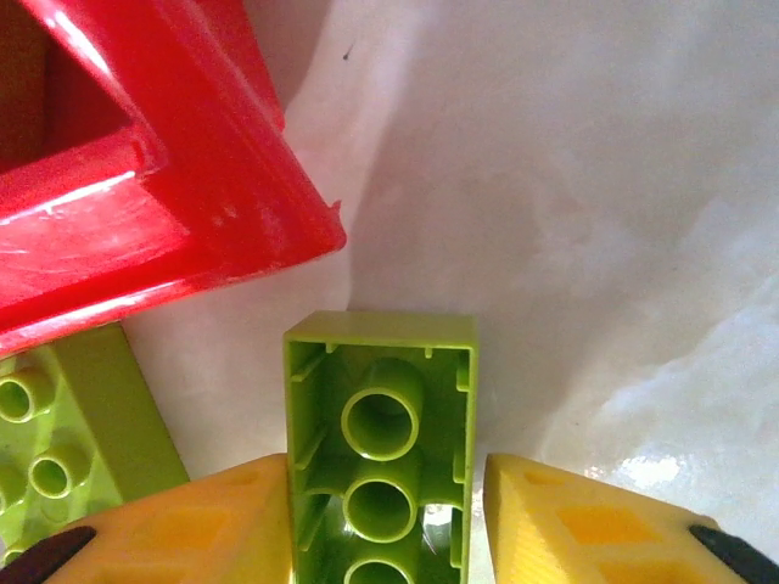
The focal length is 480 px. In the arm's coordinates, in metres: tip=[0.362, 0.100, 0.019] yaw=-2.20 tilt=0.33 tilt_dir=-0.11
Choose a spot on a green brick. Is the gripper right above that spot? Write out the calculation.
Green brick: pixel (382, 382)
Going straight down, the gripper lands at: (392, 478)
Error right in the image ≈ -0.001 m
Error up in the image ≈ 0.022 m
Image right, in the arm's axes = (cos(yaw), sin(yaw)) = (cos(-2.20), sin(-2.20)) = (-0.589, -0.808)
Image up, in the arm's axes = (-sin(yaw), cos(yaw)) = (0.808, -0.589)
Move = error right × image right + error up × image up = -0.001 × (-0.589, -0.808) + 0.022 × (0.808, -0.589) = (0.018, -0.012) m
Target = tip + move = (0.362, 0.100) + (0.018, -0.012) = (0.380, 0.088) m
Length of the move = √(0.018² + (-0.012)²) = 0.022 m
Lined up (within 0.02 m)? 0.022 ≥ 0.02, so no
